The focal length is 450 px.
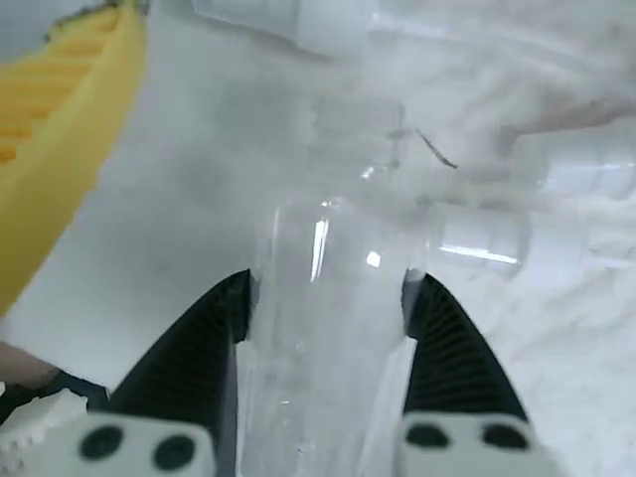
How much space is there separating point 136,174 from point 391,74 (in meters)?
0.084

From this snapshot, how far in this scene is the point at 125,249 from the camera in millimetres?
153

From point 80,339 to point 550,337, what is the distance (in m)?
0.172

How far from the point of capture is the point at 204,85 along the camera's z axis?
0.416ft

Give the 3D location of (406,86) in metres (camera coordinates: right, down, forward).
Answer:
(0.023, -0.044, 0.130)

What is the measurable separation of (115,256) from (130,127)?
46 mm

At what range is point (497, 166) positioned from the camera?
13.7 cm

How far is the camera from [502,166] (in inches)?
5.41

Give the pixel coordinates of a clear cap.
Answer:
(476,234)

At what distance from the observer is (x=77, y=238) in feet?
0.501

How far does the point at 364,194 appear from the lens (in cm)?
13.9

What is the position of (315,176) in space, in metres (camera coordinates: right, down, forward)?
(-0.003, -0.019, 0.139)

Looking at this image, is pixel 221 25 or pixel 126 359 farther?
pixel 126 359

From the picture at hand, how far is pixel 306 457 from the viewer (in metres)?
0.176

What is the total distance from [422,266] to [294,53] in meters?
0.076

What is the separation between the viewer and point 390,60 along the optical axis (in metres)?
0.127
